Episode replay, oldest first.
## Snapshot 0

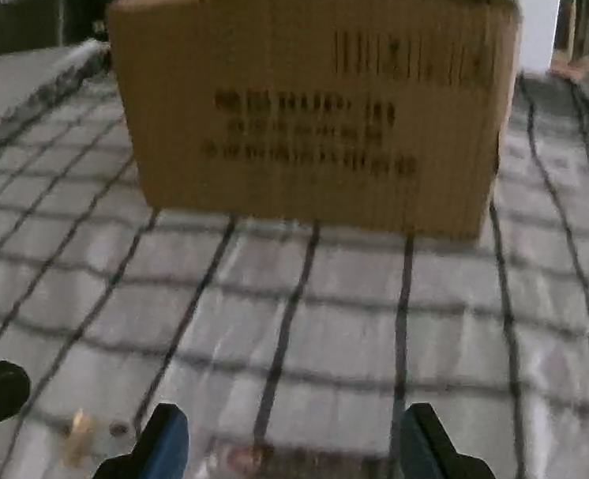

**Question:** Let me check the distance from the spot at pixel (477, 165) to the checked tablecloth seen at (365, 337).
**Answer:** I get 11.3 centimeters.

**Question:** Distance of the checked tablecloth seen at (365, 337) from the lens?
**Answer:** The camera is 24.2 centimeters from the checked tablecloth seen at (365, 337).

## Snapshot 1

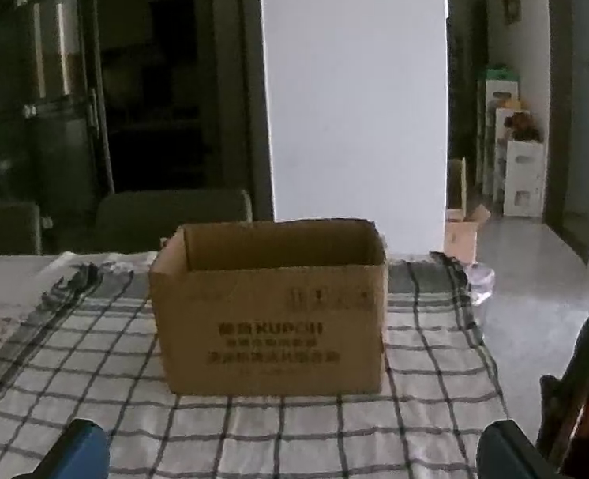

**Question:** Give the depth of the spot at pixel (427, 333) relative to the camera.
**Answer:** About 60.1 centimeters from the camera.

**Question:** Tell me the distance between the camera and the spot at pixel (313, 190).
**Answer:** That's 163.8 centimeters.

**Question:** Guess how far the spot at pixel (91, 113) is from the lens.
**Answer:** Maybe 176.2 centimeters.

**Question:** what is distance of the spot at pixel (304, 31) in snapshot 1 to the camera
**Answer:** The depth is 147.0 centimeters.

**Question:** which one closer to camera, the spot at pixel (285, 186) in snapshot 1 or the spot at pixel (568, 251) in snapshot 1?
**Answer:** The spot at pixel (285, 186) in snapshot 1, I think.

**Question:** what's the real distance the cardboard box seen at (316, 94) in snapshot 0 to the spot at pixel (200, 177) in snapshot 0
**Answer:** That's roughly 9.9 centimeters.

